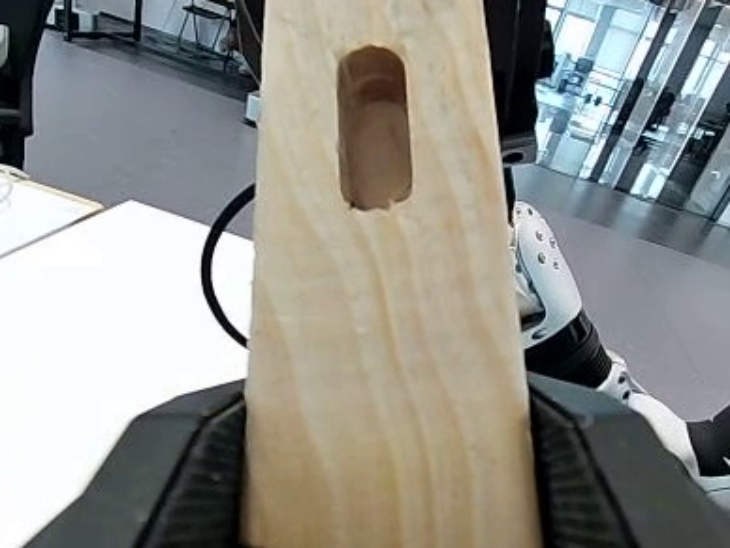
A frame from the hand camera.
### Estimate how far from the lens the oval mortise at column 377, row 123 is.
10.1cm

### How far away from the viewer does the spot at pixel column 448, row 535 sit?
6.9cm

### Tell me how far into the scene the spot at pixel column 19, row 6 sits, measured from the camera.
144.7cm

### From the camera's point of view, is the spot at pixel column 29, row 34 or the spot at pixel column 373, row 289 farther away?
the spot at pixel column 29, row 34

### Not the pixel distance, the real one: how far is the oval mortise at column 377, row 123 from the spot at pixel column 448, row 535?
6.8cm

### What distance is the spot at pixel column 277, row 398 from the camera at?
7.8cm

